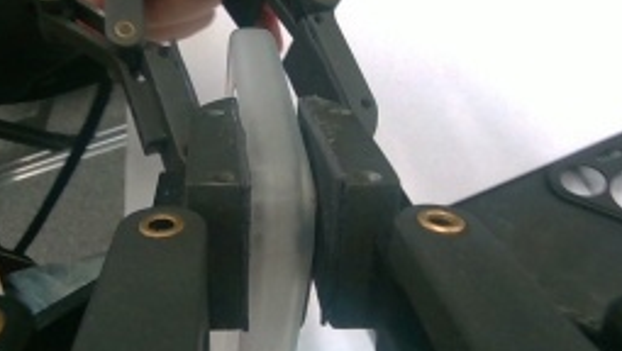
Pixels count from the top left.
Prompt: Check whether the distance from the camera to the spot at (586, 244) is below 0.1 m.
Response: No.

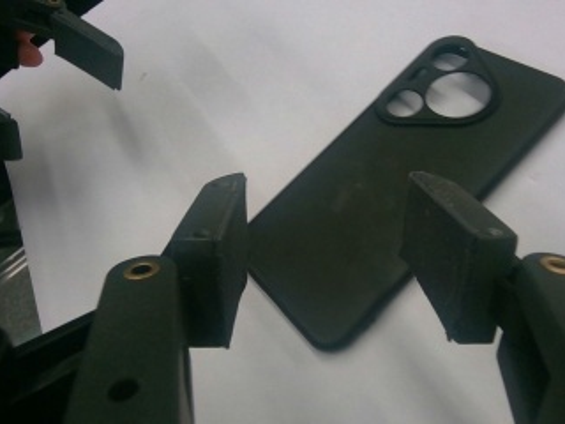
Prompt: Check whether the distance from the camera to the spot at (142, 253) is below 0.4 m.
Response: Yes.

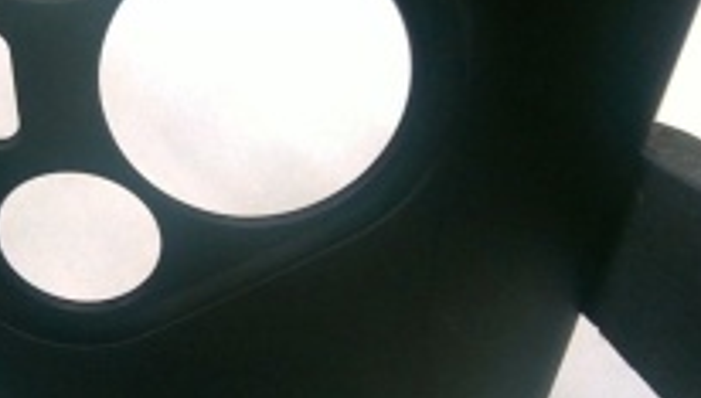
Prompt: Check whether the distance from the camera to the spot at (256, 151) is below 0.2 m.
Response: No.

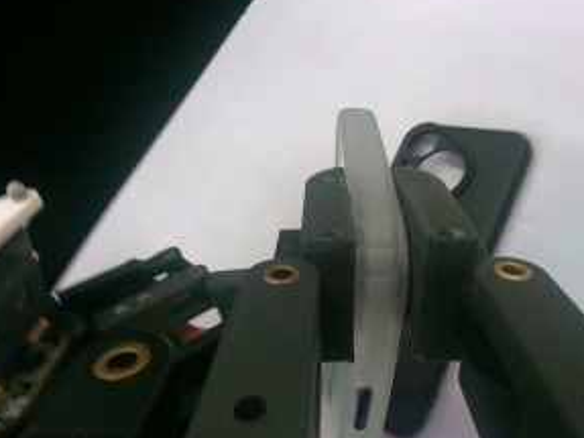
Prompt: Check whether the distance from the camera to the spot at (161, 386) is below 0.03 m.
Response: No.

